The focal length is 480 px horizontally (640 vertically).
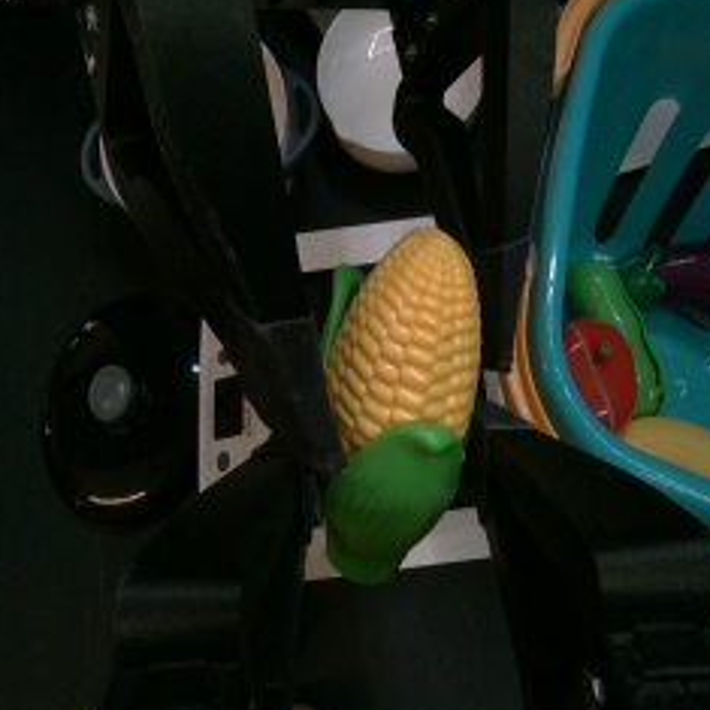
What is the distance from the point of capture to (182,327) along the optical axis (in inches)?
12.70

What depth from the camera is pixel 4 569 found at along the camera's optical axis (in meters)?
0.304

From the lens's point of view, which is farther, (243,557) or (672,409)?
(672,409)

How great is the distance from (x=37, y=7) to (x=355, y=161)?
0.328 metres

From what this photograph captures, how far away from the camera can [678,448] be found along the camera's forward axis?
24.5 cm

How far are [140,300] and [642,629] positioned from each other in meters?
0.332

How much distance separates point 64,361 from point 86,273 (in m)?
0.059

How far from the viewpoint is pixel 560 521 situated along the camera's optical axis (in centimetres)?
8.1

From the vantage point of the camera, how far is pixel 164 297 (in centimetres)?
33.6

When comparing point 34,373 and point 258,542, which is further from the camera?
point 34,373

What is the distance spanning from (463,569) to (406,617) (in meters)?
0.041

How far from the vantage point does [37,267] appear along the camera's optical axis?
0.364 meters

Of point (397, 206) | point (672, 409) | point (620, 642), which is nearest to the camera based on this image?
point (620, 642)

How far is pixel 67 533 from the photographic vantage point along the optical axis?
0.307 metres

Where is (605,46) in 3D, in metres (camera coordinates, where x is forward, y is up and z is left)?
(0.207, 0.102, -0.111)

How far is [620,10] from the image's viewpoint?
20.6 cm

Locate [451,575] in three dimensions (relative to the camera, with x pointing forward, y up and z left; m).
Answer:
(0.281, -0.099, -0.058)

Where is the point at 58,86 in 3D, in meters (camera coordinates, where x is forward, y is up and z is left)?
(0.413, 0.173, 0.254)

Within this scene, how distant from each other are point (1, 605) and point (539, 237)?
1.151ft

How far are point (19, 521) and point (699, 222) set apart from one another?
0.451 meters

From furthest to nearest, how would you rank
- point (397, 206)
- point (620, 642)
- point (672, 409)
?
point (397, 206) → point (672, 409) → point (620, 642)

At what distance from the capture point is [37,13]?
44.0 cm

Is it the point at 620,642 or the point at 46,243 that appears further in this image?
the point at 46,243
